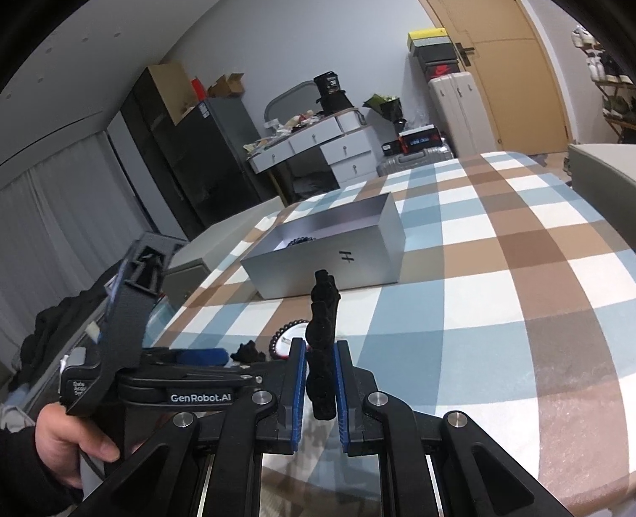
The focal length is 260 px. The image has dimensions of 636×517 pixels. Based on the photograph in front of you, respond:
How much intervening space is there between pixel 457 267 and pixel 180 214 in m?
3.08

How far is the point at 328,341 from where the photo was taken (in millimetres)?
112

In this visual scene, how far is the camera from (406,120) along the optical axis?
1776 mm

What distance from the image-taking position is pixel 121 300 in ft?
0.37

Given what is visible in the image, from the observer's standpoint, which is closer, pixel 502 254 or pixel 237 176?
pixel 502 254

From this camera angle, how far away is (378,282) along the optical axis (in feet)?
0.84

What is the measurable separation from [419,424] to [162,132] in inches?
118.22

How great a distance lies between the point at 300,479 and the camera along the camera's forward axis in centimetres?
11.3

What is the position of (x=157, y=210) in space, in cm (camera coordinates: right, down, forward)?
(-201.8, -63.7, 277.7)

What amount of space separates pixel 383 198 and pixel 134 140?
3325 millimetres

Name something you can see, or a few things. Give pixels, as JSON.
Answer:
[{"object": "black lace band", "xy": [322, 341]}]

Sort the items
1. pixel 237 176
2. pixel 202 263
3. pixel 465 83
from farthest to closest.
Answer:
1. pixel 237 176
2. pixel 465 83
3. pixel 202 263

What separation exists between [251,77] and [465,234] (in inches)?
100.36

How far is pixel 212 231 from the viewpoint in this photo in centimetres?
87.1

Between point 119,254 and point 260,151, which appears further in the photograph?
point 119,254

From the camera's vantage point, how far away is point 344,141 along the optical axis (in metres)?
1.67

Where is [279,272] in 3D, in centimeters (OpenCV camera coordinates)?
(-4.4, 1.6, 29.9)

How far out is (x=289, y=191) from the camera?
2.32 m
